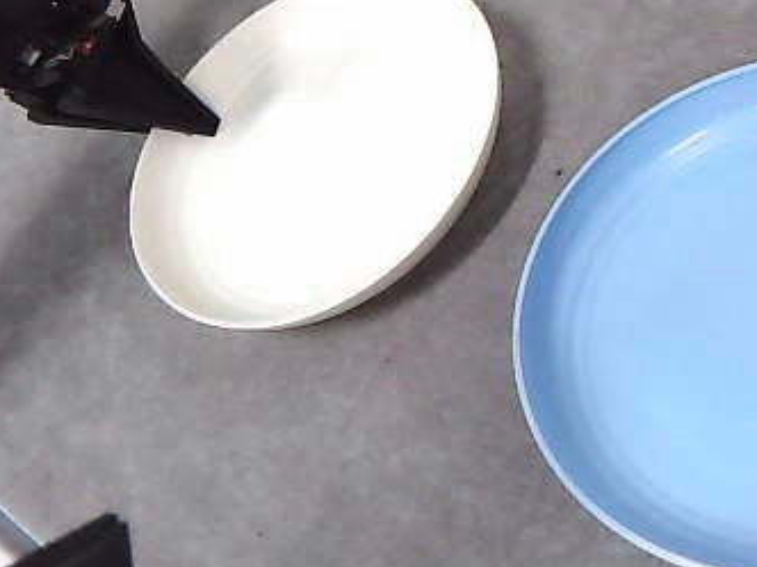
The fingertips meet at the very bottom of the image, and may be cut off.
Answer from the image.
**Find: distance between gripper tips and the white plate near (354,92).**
41.5 cm

